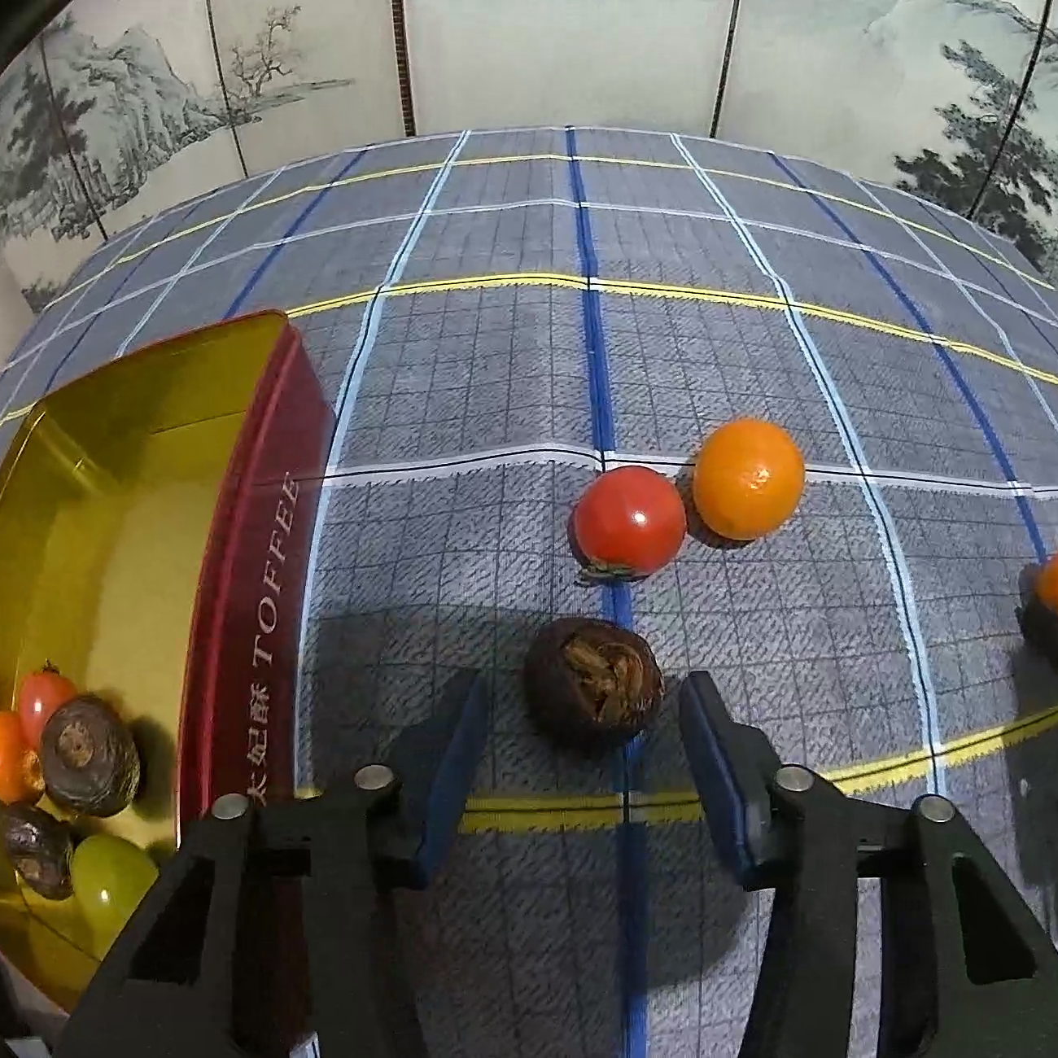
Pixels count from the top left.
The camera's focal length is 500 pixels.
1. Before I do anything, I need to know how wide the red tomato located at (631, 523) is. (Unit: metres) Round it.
0.03
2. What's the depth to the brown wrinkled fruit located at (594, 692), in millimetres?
112
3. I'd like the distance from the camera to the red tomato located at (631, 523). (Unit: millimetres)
128
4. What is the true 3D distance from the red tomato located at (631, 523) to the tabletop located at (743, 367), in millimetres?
112
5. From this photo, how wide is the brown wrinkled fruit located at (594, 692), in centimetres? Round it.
3
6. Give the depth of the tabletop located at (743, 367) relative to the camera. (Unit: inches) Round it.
8
